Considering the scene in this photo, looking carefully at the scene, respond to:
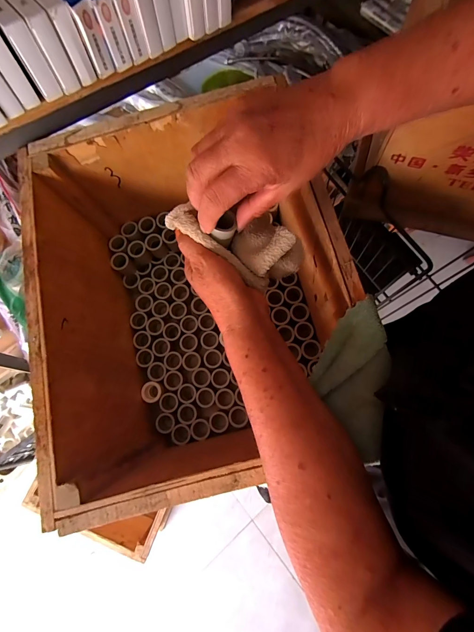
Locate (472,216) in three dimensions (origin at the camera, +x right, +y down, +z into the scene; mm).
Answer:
(342, -144, 416)

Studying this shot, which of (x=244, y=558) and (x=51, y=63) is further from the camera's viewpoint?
(x=244, y=558)

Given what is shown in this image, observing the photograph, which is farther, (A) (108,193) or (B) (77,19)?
(A) (108,193)

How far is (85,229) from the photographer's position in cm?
45.6

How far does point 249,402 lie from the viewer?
9.25 inches

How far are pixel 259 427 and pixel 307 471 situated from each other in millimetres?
45

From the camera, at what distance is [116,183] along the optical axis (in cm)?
43.3

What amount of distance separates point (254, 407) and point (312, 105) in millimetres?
226

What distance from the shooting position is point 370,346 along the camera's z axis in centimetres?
26.7

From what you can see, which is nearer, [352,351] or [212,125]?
[352,351]

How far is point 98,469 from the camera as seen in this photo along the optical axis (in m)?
0.32

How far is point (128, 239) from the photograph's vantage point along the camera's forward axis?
20.64 inches

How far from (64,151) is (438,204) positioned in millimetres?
511

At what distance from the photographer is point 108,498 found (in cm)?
27.5

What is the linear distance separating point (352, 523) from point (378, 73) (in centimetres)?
30.2

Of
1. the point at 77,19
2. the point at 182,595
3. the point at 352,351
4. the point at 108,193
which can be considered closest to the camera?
the point at 352,351

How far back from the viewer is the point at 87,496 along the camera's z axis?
0.28 m

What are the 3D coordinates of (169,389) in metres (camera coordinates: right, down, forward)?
(-0.112, 0.122, 0.494)

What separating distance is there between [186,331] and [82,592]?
1573 mm

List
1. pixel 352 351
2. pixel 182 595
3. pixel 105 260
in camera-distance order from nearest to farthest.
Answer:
pixel 352 351, pixel 105 260, pixel 182 595

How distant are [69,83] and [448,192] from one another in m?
0.50

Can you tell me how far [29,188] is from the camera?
0.35 metres

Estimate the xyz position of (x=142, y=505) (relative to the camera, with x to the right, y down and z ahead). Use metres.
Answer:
(-0.085, 0.170, 0.269)
